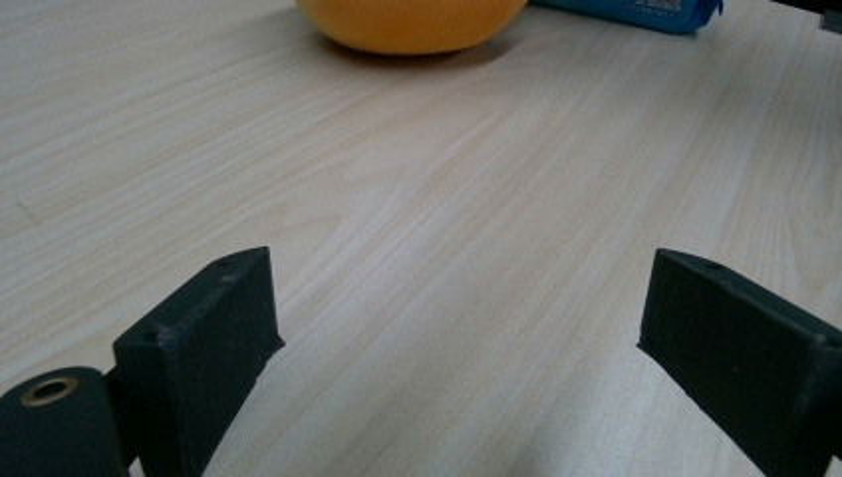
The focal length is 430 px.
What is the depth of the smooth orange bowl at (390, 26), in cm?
25.1
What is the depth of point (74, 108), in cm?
21.5
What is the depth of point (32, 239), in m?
0.161
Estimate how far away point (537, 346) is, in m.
0.147
